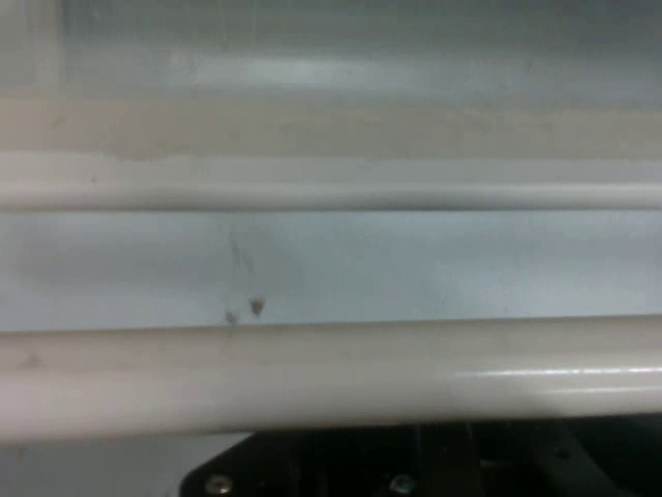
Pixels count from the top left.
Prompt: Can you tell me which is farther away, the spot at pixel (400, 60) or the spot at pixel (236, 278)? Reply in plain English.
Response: The spot at pixel (400, 60) lies farther out.

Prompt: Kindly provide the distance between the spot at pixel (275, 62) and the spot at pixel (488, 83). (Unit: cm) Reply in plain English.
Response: Just about 11.4 cm.

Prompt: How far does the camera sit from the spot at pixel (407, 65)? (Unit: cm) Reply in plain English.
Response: 33.2 cm, roughly.

